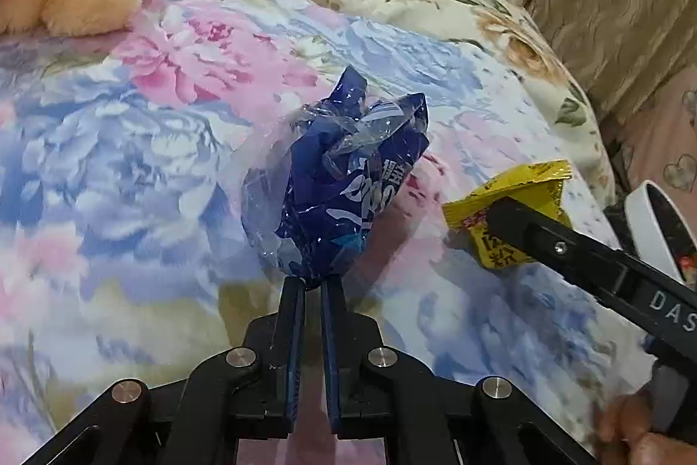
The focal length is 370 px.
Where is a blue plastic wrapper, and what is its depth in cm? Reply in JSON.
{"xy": [337, 161], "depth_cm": 11.2}
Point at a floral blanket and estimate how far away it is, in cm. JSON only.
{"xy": [45, 240], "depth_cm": 12.1}
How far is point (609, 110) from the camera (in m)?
1.429
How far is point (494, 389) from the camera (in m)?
0.064
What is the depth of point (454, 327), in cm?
15.1
